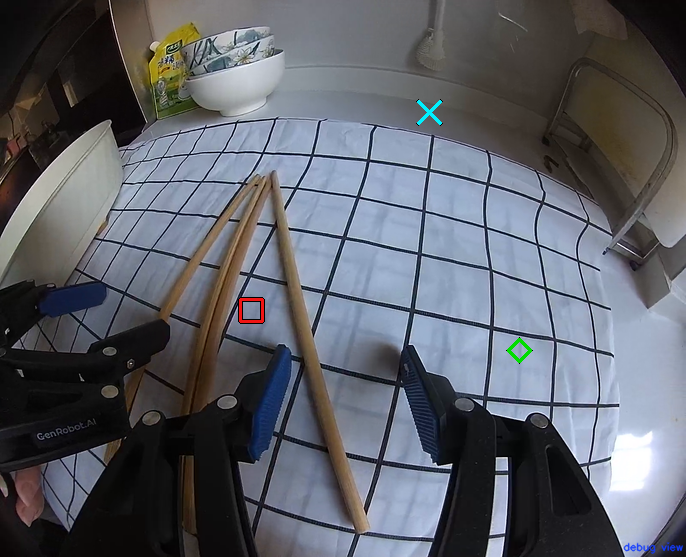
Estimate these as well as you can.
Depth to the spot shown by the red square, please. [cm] Around 13.9 cm
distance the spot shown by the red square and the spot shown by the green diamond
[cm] Around 15.3 cm
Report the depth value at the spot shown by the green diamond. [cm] Around 12.3 cm
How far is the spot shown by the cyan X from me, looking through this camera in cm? Around 27.0 cm
